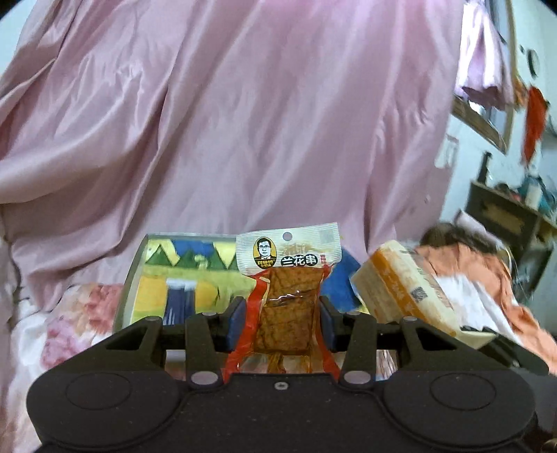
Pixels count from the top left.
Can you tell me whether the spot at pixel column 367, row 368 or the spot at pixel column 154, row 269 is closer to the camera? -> the spot at pixel column 367, row 368
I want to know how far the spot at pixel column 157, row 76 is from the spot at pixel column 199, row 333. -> 41.9 cm
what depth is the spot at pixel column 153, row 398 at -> 4.8 cm
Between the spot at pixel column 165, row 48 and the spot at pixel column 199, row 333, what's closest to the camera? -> the spot at pixel column 199, row 333
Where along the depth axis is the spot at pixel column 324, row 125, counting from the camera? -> 46.4 cm
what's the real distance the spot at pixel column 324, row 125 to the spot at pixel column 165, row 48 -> 33.2 cm
